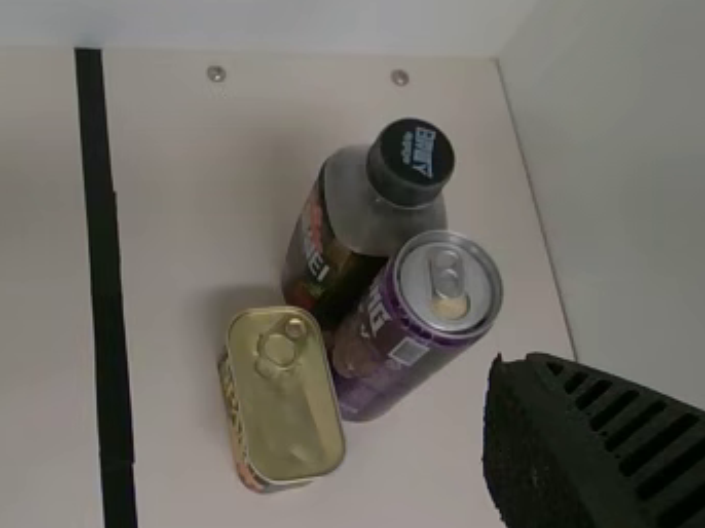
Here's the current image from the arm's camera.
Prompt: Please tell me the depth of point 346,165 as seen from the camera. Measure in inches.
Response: 16.6 inches.

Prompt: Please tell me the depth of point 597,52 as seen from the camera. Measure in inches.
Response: 21.6 inches.

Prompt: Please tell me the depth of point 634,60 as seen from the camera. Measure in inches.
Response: 20.3 inches.

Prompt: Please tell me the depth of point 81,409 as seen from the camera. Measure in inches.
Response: 17.8 inches.

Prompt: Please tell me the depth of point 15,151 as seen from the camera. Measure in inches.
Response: 20.1 inches.

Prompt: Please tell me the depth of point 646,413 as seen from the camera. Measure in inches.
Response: 3.7 inches.

